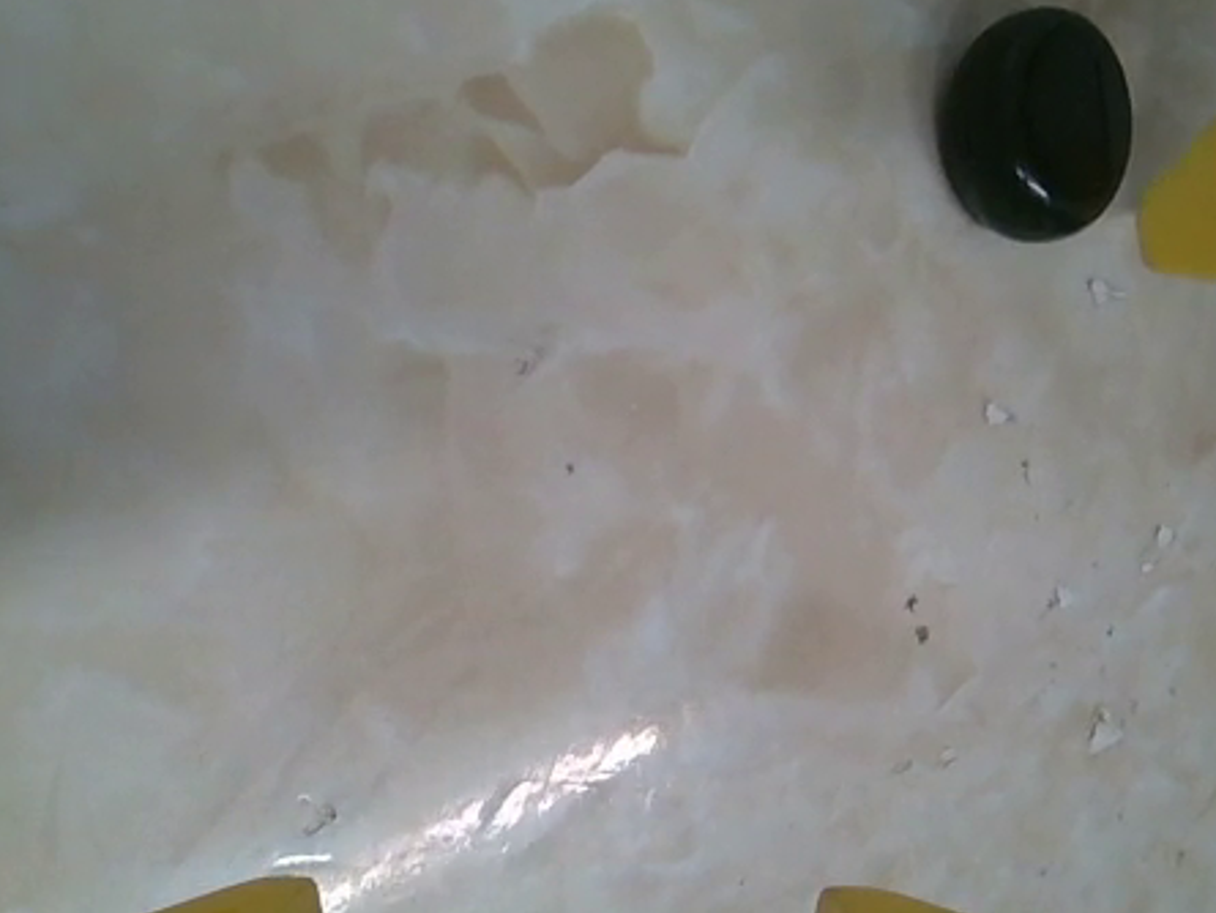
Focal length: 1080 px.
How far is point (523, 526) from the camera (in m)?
0.187
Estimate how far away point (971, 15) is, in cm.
23.9
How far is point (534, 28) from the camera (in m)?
0.181
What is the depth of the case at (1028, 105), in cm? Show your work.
True size ≈ 4.8 cm
Opposite edges: (1000, 21), (1071, 233)
Size in pixels = √((1071 - 1000)² + (233 - 21)²) = 224 px
Depth = focal length × true size / size in pixels = 1080 × 4.8 / 224 = 23.1 cm
